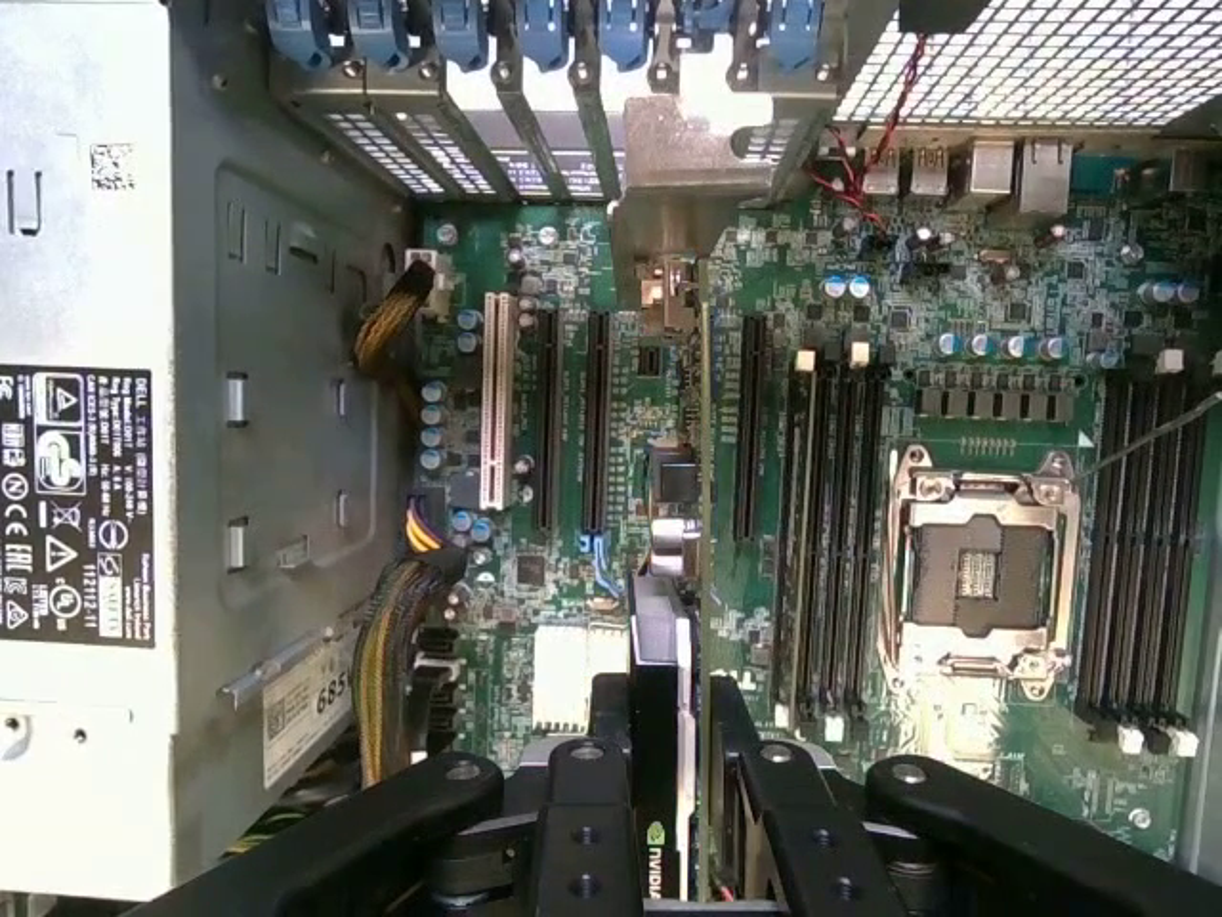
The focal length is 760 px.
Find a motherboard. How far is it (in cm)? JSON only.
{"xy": [913, 543], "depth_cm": 30.1}
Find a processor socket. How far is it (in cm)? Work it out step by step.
Pixel: (982, 545)
Opposite edges: (974, 675), (986, 475)
Size in pixels = √((986 - 974)² + (675 - 475)²) = 200 px
Actual size ≈ 8.1 cm
Depth = focal length × actual size / size in pixels = 760 × 8.1 / 200 = 30.8 cm
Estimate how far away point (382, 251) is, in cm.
28.7
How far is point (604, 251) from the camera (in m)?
0.301
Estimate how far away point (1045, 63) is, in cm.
20.8
